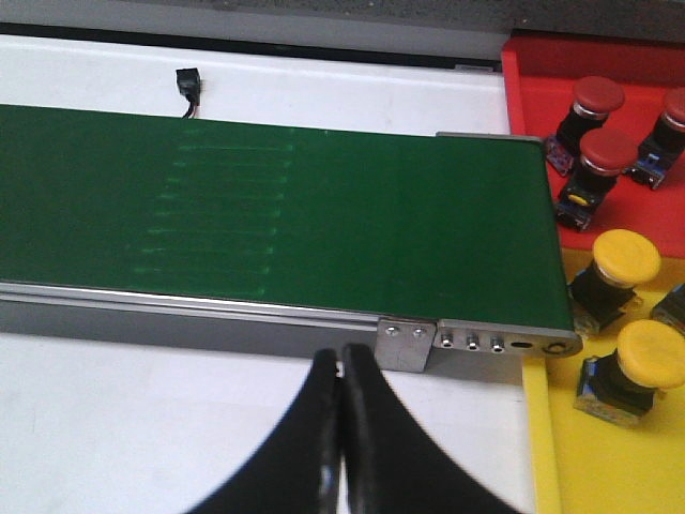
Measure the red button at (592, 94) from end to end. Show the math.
True span ~ 3.6 cm
Edge pixels: (574, 94), (623, 94)
Span in pixels = 623 - 574 = 49 px
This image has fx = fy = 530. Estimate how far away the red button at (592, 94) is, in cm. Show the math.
Distance from the camera = focal length * true span / span in pixels = 530 * 3.6 / 49 = 38.9 cm
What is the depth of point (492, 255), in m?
0.32
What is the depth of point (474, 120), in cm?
49.5
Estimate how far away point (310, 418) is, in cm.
8.3
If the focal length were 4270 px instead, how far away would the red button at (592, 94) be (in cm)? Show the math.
Distance from the camera = focal length * true span / span in pixels = 4270 * 3.6 / 49 = 313.7 cm
